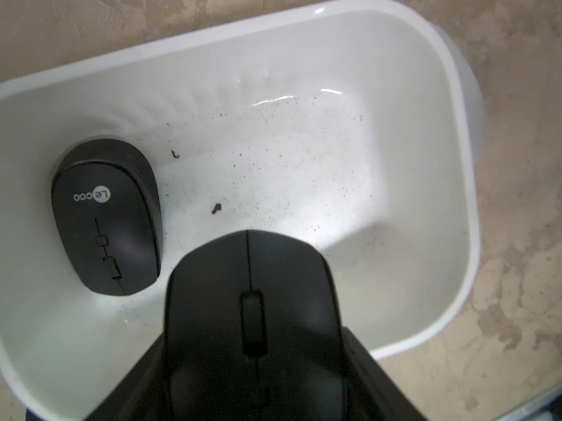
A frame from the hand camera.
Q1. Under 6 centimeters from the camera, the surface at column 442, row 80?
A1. nope

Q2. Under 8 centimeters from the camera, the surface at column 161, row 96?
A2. nope

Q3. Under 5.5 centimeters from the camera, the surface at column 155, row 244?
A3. nope

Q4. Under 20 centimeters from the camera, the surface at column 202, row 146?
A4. yep

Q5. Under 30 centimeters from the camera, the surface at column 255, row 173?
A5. yep

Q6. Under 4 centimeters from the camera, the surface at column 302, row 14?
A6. nope

